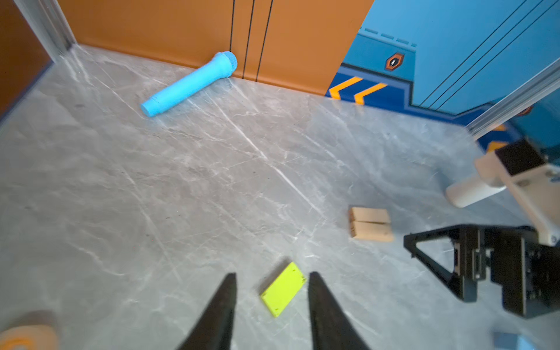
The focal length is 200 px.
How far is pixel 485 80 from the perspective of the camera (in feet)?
1.867

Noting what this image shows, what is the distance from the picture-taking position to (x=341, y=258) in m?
0.317

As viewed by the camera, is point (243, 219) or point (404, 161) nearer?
point (243, 219)

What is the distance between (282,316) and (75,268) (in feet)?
0.833

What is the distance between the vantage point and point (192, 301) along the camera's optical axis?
0.240m

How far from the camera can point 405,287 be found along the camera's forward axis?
1.052 feet

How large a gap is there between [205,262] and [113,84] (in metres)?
0.359

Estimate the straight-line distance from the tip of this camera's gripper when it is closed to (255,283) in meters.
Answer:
0.197

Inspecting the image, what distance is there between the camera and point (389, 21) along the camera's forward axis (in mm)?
431

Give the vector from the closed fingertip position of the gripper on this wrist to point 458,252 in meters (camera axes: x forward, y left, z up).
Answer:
(0.095, -0.180, -0.022)

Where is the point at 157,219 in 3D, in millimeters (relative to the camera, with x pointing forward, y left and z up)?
(276, 163, -63)

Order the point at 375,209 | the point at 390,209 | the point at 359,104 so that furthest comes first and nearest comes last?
the point at 359,104 → the point at 390,209 → the point at 375,209

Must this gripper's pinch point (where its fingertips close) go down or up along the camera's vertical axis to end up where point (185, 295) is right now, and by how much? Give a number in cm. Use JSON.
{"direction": "down", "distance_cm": 9.1}

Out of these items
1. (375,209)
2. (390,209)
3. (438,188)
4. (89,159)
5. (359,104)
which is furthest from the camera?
(359,104)

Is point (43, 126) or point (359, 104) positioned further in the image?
point (359, 104)

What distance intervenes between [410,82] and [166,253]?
69.9 centimetres

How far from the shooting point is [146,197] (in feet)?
0.941

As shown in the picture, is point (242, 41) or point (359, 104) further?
point (359, 104)

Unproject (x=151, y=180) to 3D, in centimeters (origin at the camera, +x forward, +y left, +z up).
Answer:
(30.0, 18.6, -1.3)

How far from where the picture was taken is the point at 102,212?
10.33 inches

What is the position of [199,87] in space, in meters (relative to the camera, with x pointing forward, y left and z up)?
(0.403, 0.151, 0.161)

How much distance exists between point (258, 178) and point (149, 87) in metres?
0.280

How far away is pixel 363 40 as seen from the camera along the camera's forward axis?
46.1cm

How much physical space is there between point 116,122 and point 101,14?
233mm

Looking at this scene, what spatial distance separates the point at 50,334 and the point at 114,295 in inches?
2.14

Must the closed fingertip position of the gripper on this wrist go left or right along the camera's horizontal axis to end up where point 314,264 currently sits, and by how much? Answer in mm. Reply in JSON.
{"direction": "right", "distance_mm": 65}

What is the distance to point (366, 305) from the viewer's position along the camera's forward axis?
0.951 feet
